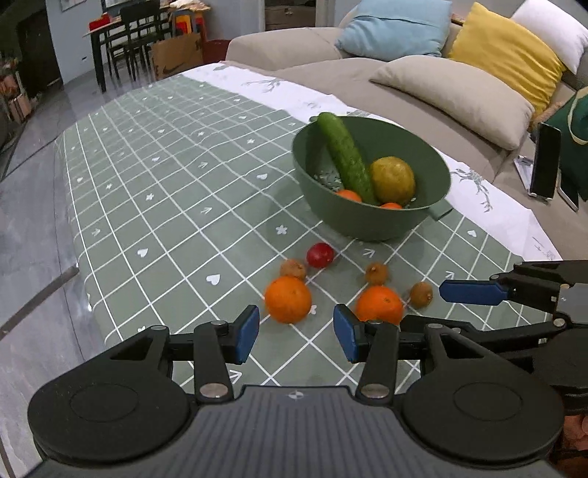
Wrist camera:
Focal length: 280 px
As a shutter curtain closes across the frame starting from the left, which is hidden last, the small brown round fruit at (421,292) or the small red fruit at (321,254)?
the small brown round fruit
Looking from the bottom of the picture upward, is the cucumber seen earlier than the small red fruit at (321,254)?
no
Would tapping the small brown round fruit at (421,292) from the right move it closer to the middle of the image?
yes
